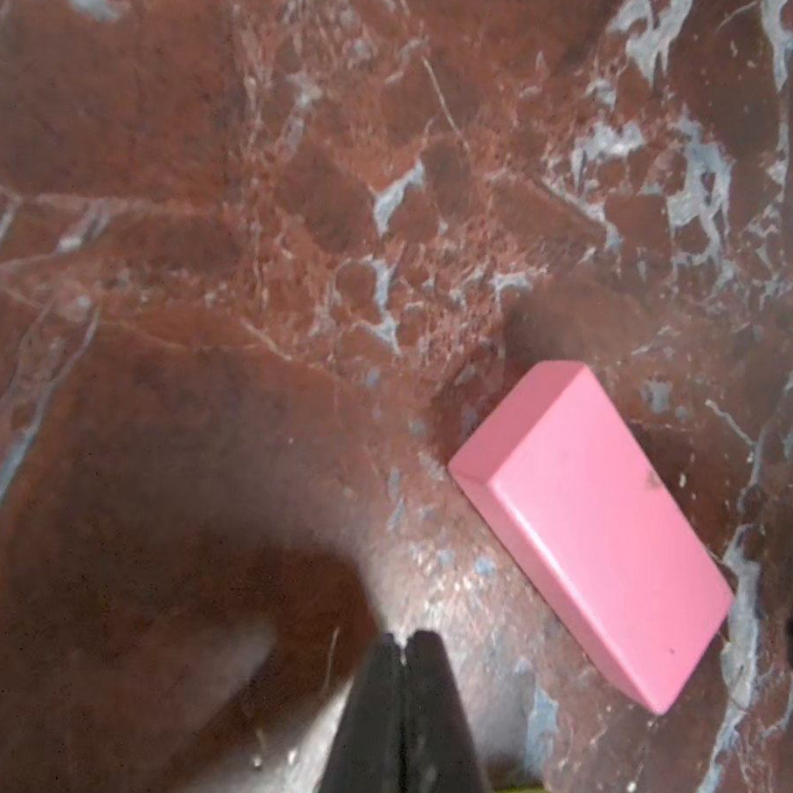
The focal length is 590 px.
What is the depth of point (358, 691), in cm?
8.1
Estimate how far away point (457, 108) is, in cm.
11.4
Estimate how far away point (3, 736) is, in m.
0.082
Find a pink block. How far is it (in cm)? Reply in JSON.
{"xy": [551, 469], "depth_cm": 10.3}
